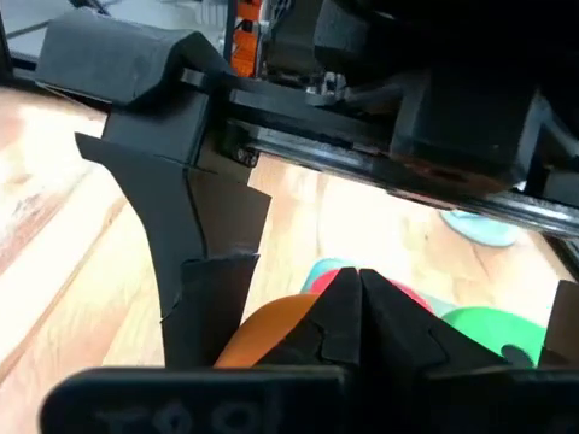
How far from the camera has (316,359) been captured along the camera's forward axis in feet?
0.200

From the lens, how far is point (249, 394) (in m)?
0.037

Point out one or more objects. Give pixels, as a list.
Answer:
- green die (490, 328)

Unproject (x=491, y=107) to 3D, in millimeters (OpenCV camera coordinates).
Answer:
(36, -20, 69)

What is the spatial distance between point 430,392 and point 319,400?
0.025 meters

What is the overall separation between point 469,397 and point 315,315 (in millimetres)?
38

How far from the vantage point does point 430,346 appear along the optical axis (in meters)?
0.063

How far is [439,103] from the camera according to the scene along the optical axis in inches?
2.77

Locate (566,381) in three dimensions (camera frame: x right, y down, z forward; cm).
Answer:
(2.5, 1.5, 3.4)

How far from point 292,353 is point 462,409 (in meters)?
0.027

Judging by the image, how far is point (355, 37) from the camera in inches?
2.98

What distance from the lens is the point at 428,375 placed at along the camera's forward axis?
0.181 ft

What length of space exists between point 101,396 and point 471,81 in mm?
73

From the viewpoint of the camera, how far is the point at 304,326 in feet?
0.238

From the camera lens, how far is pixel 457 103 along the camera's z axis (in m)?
0.070
